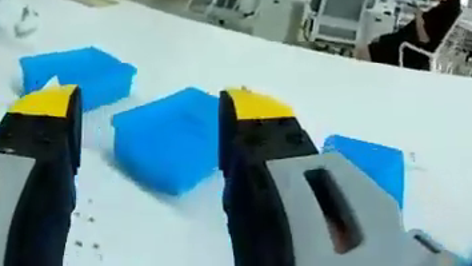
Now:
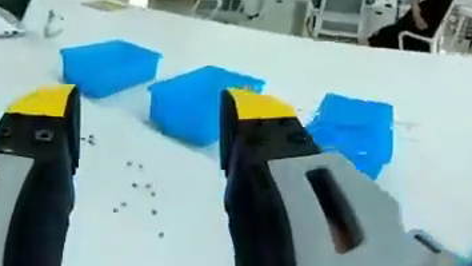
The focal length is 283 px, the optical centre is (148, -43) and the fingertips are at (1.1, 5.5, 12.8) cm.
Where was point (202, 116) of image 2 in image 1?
[177, 153]
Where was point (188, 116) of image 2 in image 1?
[161, 154]
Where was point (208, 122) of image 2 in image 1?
[183, 161]
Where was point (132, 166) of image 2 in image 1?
[93, 204]
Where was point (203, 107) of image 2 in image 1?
[179, 140]
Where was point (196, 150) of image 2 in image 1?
[165, 197]
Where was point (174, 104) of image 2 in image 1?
[143, 139]
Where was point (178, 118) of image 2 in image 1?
[147, 156]
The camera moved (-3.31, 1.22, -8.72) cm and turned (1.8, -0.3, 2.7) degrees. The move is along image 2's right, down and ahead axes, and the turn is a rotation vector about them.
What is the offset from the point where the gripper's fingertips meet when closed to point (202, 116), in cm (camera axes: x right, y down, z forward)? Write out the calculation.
Match in image 1: (177, 153)
Lens distortion: too large to triangulate
Depth ≈ 30.9 cm
Right of the camera ≈ 6.7 cm
Down from the camera ≈ 19.8 cm
Offset = (right, down, depth) - fingertips = (6.7, 19.8, 30.9) - (1.1, 5.5, 12.8) = (5.6, 14.3, 18.1) cm
Between the fingers? no
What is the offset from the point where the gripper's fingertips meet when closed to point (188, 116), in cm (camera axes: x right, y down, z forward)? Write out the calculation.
Match in image 1: (161, 154)
Lens distortion: too large to triangulate
Depth ≈ 32.1 cm
Right of the camera ≈ 5.2 cm
Down from the camera ≈ 20.5 cm
Offset = (right, down, depth) - fingertips = (5.2, 20.5, 32.1) - (1.1, 5.5, 12.8) = (4.1, 15.0, 19.3) cm
Between the fingers? no
